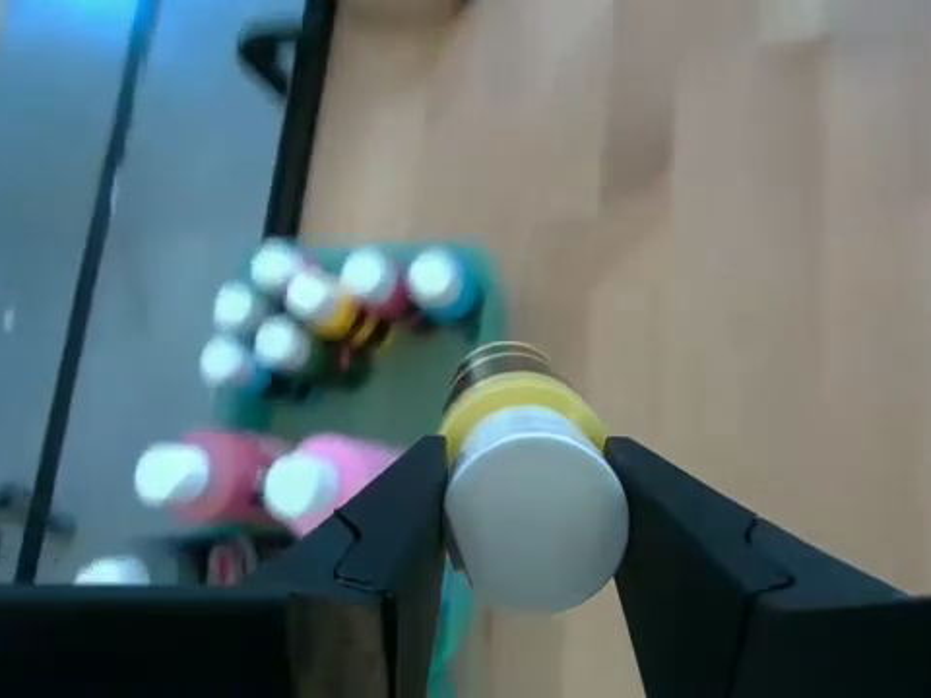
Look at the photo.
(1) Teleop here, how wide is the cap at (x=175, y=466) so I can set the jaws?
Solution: 1.4 inches
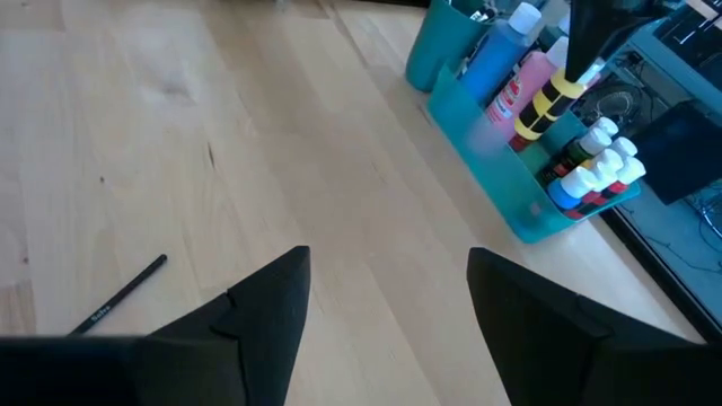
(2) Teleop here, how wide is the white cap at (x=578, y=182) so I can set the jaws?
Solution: 1.2 inches
